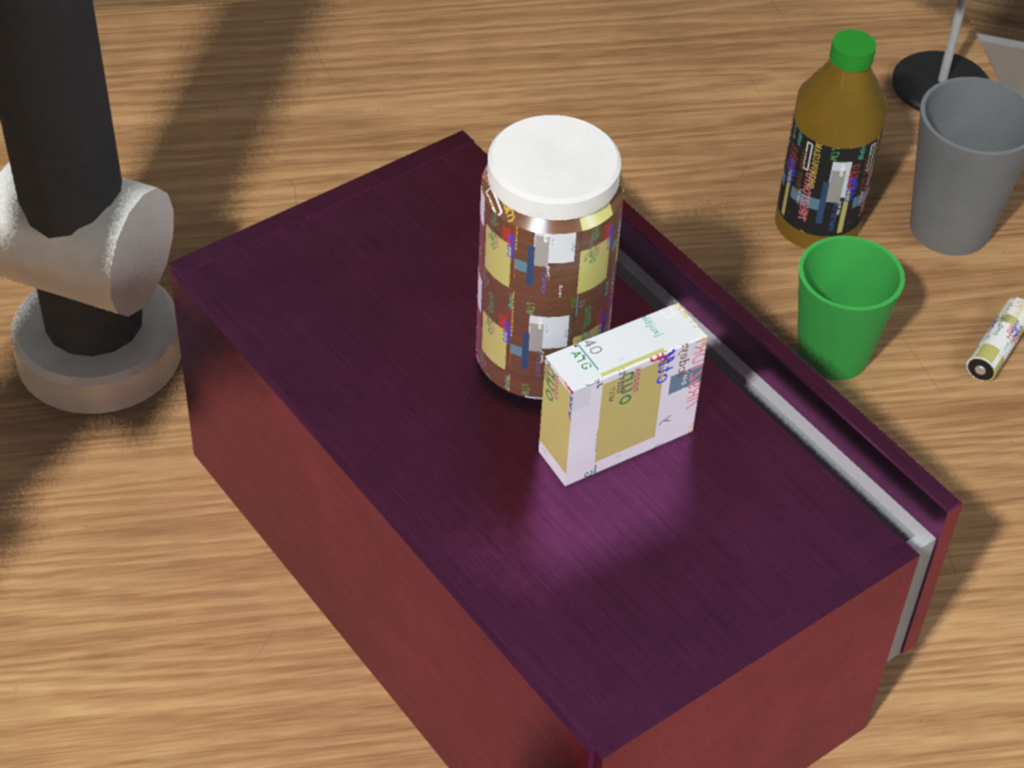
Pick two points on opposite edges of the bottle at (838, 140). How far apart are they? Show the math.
Real size ~ 6.3 cm
Edges: (790, 131), (878, 148)
Size in the image = sqrt((878 - 790)**2 + (148 - 131)**2) = 90 px
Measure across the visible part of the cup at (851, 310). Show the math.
Real size ~ 6.4 cm
Edges: (798, 286), (884, 326)
Size in the image = sqrt((884 - 798)**2 + (326 - 286)**2) = 95 px
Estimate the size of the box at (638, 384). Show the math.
Real size ~ 9.5 cm
Edges: (540, 427), (703, 357)
Size in the image = sqrt((703 - 540)**2 + (427 - 357)**2) = 177 px
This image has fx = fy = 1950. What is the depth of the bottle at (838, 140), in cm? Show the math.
Depth = focal length * real size / size in the image = 1950 * 6.3 / 90 = 136.5 cm
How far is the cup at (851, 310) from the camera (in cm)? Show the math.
Depth = focal length * real size / size in the image = 1950 * 6.4 / 95 = 131.4 cm
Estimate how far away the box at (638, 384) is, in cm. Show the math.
Depth = focal length * real size / size in the image = 1950 * 9.5 / 177 = 104.7 cm
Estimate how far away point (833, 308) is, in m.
1.279
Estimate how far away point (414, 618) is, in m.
1.064
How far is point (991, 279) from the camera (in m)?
1.414
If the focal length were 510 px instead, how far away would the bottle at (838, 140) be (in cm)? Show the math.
Depth = focal length * real size / size in the image = 510 * 6.3 / 90 = 35.7 cm
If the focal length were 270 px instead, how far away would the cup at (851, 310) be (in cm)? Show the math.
Depth = focal length * real size / size in the image = 270 * 6.4 / 95 = 18.2 cm
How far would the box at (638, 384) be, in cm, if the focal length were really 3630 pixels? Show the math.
Depth = focal length * real size / size in the image = 3630 * 9.5 / 177 = 194.8 cm
